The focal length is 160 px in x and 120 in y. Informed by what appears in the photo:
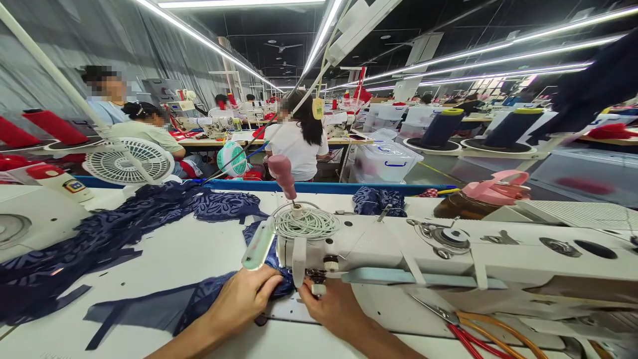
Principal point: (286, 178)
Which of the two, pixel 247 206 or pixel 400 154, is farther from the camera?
pixel 400 154

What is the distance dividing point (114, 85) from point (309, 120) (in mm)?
1591

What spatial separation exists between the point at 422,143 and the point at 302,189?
44.3 centimetres

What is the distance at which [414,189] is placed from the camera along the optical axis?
0.689 metres

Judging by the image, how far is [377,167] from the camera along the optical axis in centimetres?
138.0

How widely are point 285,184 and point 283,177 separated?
1.3 centimetres

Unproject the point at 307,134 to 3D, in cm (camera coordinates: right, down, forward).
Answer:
(12.3, -34.4, 92.3)

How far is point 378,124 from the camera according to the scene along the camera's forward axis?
3.924 metres

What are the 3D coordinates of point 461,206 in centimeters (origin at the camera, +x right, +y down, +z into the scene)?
(50.2, 10.6, 44.9)

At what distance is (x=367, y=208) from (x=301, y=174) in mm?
679

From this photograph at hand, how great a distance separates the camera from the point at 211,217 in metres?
0.491

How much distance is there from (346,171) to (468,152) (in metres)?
1.730

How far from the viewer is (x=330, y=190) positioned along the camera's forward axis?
70.1 centimetres

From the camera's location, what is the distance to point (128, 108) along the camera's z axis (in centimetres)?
102.4

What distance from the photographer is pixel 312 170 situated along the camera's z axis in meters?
1.119

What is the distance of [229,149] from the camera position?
1101mm

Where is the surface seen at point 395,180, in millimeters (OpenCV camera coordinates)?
(1029, 25, 1483)

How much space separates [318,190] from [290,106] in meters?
0.642

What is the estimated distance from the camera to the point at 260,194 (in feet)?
1.971
